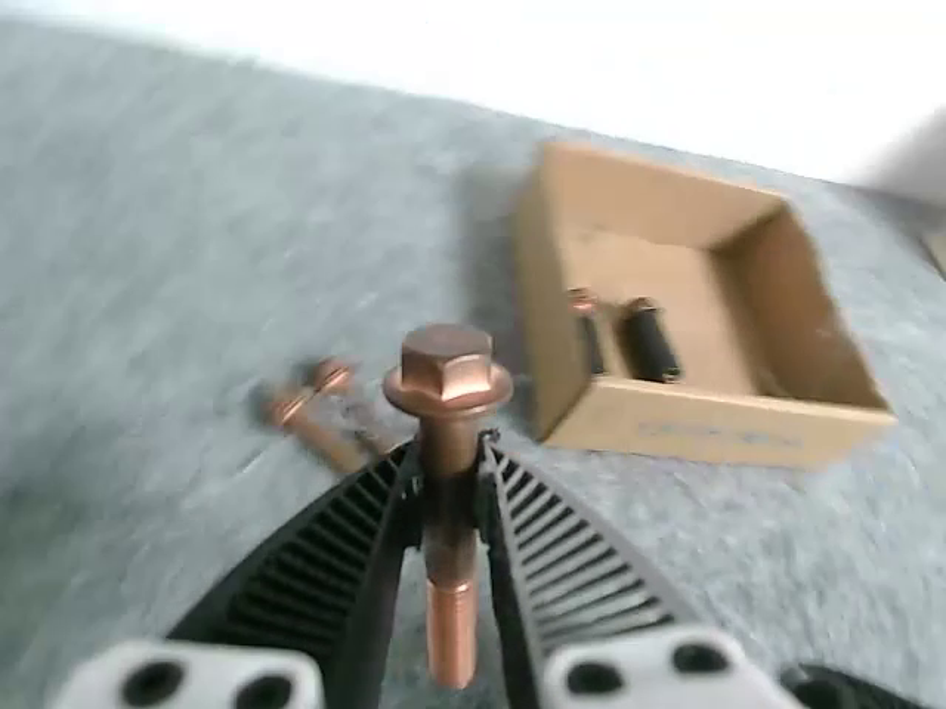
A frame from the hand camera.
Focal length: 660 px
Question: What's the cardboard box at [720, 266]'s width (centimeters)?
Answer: Roughly 16.3cm

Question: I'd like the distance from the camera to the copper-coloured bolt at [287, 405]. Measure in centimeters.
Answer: Roughly 25.4cm

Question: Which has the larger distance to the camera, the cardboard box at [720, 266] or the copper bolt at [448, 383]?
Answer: The cardboard box

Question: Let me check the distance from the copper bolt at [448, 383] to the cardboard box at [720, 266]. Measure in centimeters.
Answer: Roughly 35.2cm

